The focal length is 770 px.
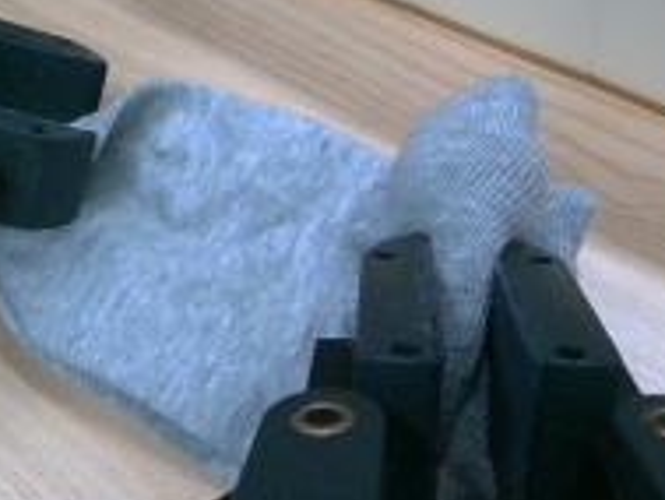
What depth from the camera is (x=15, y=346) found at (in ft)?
0.599

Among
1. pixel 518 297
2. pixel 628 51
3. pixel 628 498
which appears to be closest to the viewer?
pixel 628 498

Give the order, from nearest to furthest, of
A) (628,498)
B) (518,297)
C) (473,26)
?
(628,498) < (518,297) < (473,26)

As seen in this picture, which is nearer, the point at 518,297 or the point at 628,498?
the point at 628,498

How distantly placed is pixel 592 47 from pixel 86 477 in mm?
150

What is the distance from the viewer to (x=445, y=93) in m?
0.203

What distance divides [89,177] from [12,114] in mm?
28

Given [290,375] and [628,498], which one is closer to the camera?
[628,498]

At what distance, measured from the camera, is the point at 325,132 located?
0.187 meters

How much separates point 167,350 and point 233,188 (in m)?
0.041

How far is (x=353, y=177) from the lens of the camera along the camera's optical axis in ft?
0.582

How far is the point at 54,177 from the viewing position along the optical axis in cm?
16.5

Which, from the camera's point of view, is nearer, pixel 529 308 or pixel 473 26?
pixel 529 308

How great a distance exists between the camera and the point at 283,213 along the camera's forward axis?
0.178 metres

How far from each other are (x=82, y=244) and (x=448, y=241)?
11.3cm

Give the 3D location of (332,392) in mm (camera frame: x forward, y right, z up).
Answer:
(70, 0, -13)

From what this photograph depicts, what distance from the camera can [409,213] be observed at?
10.0 centimetres

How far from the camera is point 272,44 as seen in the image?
226mm

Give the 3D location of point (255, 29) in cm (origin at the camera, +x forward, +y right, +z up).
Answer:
(23.1, -2.2, 6.5)

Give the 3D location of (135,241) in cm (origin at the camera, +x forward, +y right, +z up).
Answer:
(18.1, -4.5, 0.2)

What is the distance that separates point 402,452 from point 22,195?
0.119m

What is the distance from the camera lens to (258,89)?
21.6 cm
